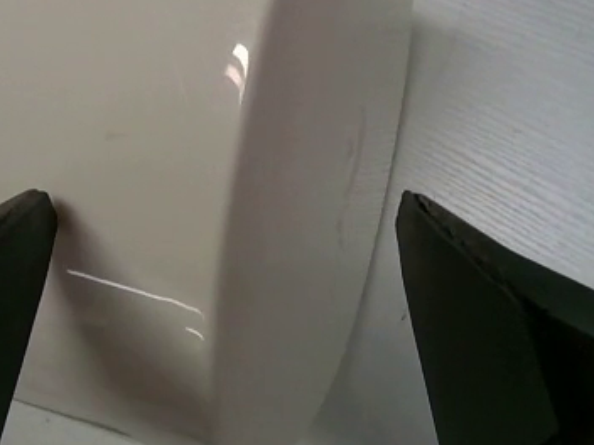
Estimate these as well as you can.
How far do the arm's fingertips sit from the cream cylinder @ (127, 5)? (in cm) ~5cm.
